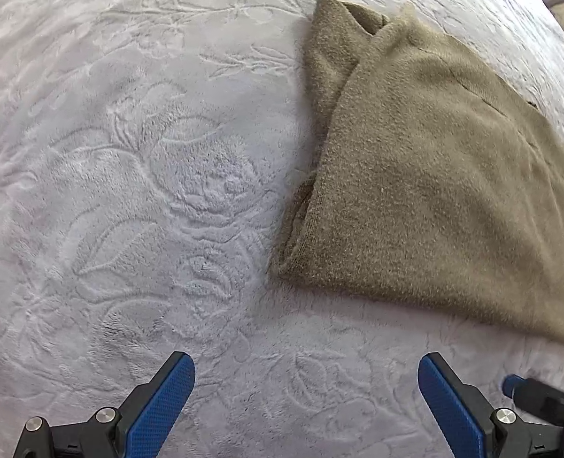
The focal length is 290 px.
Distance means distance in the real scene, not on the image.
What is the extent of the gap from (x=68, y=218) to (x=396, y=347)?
398 mm

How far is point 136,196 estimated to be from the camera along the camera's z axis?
276mm

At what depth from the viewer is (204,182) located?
11.68 inches

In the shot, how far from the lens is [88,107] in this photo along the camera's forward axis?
0.906ft

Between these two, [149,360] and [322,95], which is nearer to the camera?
[149,360]

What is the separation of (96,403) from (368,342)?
12.41 inches

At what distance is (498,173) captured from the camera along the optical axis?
13.36 inches

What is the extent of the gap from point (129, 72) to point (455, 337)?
0.550 metres

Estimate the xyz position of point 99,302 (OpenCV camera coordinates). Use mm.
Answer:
(-189, 67, 245)

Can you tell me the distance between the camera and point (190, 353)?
261 mm

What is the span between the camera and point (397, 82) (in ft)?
1.081

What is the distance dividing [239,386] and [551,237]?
0.566m

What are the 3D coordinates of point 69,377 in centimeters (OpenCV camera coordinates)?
(-23.7, 14.7, 21.8)

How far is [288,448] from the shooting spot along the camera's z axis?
0.253m

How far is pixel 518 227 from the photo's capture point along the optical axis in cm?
32.8

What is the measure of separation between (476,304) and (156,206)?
39.5 centimetres

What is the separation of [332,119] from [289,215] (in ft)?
0.395

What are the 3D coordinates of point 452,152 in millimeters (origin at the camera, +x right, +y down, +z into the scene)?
(222, -110, 328)

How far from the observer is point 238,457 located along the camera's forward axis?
0.792ft
